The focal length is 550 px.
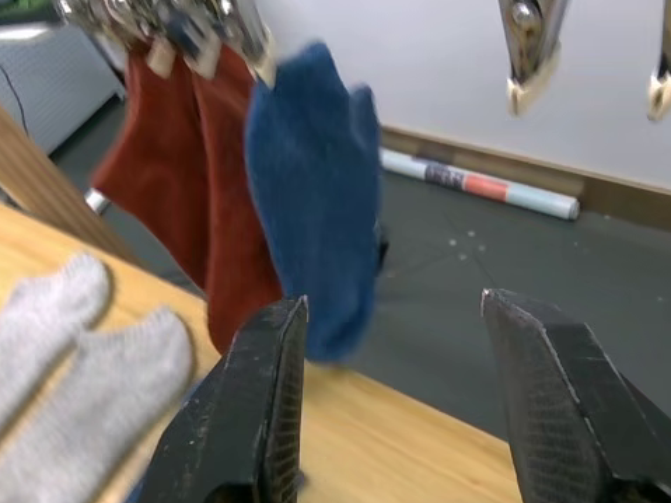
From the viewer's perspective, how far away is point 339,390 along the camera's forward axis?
0.314 metres

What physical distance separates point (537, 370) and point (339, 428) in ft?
0.784

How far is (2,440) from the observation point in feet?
1.162

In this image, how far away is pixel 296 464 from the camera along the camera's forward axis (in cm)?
7.9

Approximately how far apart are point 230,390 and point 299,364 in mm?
18

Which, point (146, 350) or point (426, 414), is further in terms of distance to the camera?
point (146, 350)

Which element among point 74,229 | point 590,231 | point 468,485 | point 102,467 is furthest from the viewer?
point 590,231

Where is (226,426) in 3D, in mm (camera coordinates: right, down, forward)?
(-13, 21, 64)

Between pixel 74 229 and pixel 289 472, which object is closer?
pixel 289 472

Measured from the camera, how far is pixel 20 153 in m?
0.474

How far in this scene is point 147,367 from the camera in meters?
0.351

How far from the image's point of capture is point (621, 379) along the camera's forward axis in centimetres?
6.6

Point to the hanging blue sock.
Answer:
(314,201)

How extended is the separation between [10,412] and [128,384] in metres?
0.087

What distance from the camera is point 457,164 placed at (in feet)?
4.019

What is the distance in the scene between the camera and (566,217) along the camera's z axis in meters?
1.087

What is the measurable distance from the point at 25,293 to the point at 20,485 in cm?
15.6

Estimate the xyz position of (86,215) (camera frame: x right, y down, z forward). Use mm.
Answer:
(-245, -35, 540)
